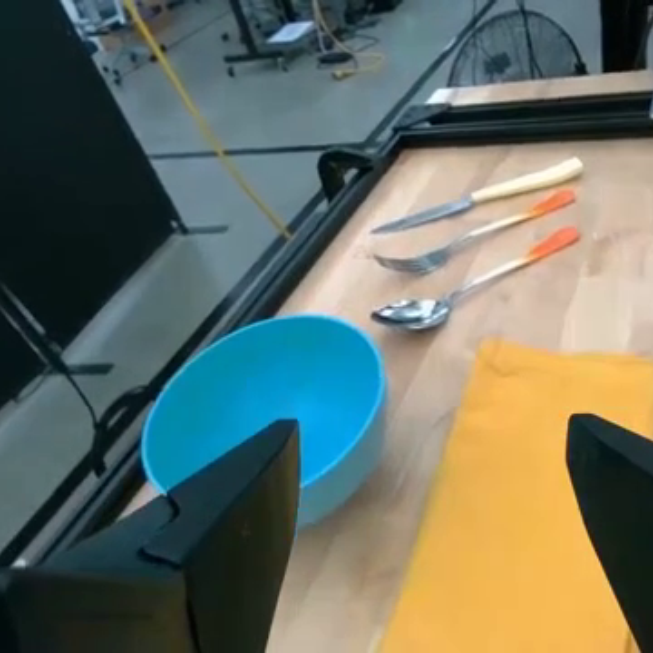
Along the gripper's pointing direction, how far is the fingertip plane from the cloth at column 505, row 588? Answer: around 0.134 meters
Which way is the blue bowl at column 291, row 369, left or right of the gripper jaws? Answer: left
By how much, and which way, is the cloth at column 505, row 588 off to the side of the gripper? Answer: right 0.054 meters
How far ahead of the fingertips is the blue bowl at column 291, row 369, measured along the gripper's pointing direction? Answer: around 0.279 meters
